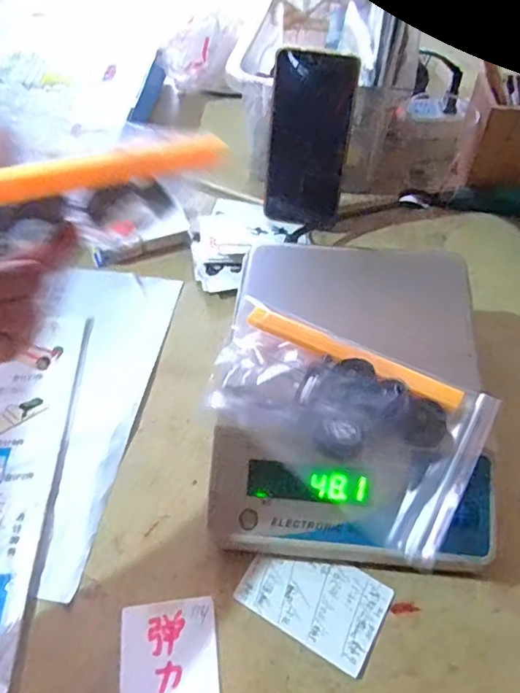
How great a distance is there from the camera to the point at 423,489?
1.140 ft

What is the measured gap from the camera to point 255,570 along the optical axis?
374 millimetres

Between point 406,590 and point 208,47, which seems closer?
point 406,590

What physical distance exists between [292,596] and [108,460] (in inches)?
6.66

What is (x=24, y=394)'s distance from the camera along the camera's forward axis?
1.520 ft

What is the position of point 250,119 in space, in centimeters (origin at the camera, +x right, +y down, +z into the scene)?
(-1.1, -24.3, 59.7)

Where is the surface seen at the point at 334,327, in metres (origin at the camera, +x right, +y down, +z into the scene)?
(0.058, -0.014, 0.430)

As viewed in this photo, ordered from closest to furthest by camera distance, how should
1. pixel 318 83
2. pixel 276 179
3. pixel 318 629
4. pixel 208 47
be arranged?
pixel 318 629 < pixel 318 83 < pixel 276 179 < pixel 208 47

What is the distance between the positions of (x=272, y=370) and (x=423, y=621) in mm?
188

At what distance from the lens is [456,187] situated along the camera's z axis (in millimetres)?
616

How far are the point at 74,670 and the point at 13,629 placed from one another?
4.8cm

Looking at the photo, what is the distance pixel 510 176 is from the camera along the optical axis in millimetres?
599

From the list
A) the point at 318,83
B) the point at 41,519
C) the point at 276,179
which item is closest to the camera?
the point at 41,519

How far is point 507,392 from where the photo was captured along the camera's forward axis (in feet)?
1.490

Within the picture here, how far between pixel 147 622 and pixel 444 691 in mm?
186

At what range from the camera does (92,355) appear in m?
0.488

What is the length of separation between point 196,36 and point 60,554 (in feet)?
2.110

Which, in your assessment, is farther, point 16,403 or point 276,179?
point 276,179

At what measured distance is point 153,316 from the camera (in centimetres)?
51.7

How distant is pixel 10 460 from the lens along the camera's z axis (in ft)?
1.393

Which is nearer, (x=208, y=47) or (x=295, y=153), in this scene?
(x=295, y=153)

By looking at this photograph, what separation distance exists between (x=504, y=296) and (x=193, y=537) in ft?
1.203

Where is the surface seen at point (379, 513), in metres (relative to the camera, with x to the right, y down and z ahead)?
(0.077, 0.108, 0.360)
